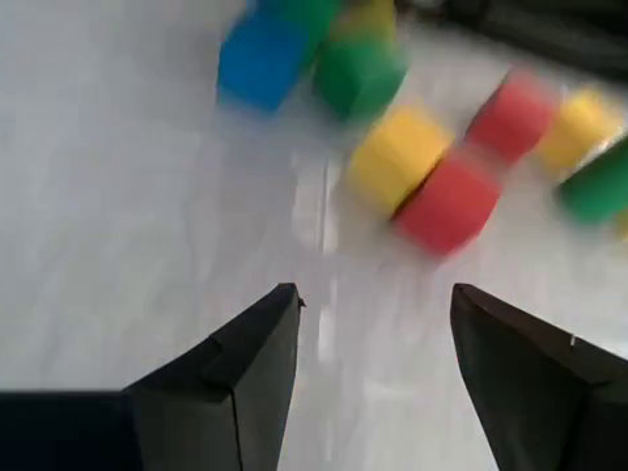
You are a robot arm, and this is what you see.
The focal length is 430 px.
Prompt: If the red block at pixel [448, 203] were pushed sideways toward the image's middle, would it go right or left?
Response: left

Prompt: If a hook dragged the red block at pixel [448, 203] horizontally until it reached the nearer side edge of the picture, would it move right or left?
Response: right

